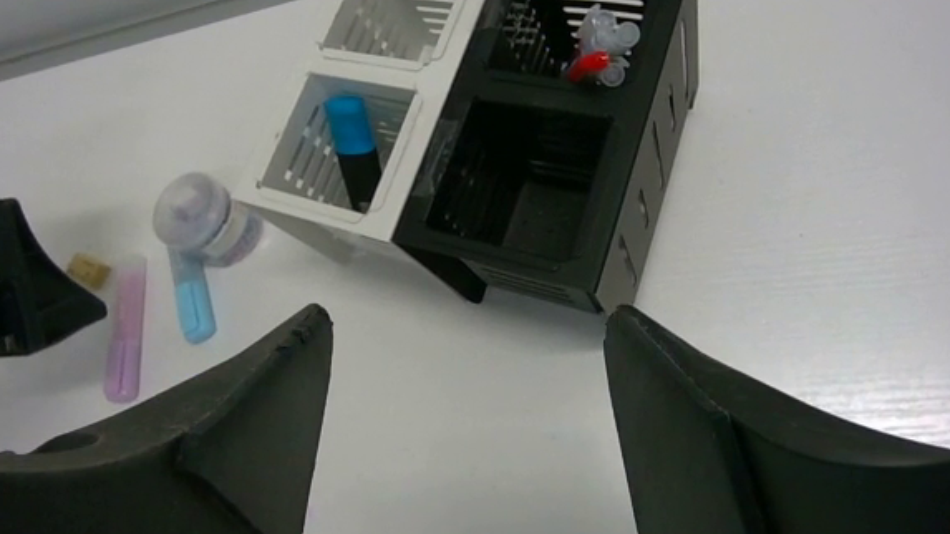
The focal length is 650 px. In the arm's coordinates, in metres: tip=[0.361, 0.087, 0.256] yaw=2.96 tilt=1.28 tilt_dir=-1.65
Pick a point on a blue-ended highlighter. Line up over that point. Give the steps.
Blue-ended highlighter: pixel (347, 113)
Where the gripper would land: (616, 433)
Gap right in the image: about -0.126 m
Gap up in the image: about 0.176 m
Image right, in the arm's axes = (cos(yaw), sin(yaw)) = (cos(2.96), sin(2.96)) = (-0.984, 0.181)
Image up, in the arm's axes = (-sin(yaw), cos(yaw)) = (-0.181, -0.984)
Move = gap right * image right + gap up * image up = -0.126 * (-0.984, 0.181) + 0.176 * (-0.181, -0.984) = (0.092, -0.196) m
Target = tip + move = (0.361, 0.087) + (0.092, -0.196) = (0.453, -0.109) m
Length of the move = sqrt(0.092^2 + (-0.196)^2) = 0.217 m
Lined up before the move (within 0.02 m)? 0.217 >= 0.02, so no
